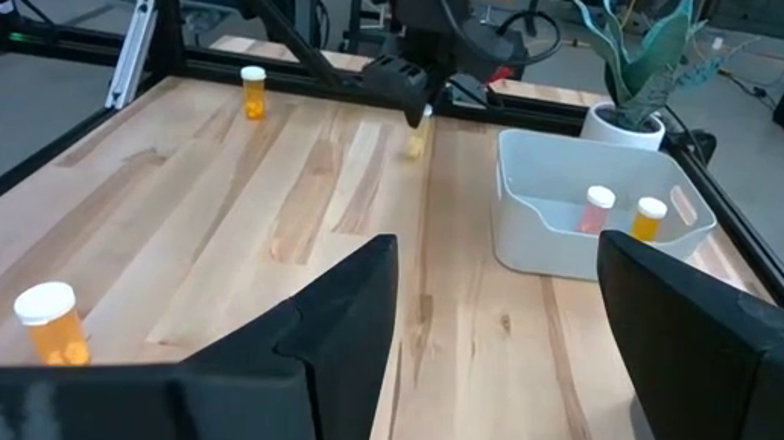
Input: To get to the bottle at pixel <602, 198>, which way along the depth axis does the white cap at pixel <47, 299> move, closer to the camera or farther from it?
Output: Farther.
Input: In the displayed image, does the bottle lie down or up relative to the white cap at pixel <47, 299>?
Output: Up.
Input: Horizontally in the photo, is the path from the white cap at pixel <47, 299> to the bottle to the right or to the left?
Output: Right.
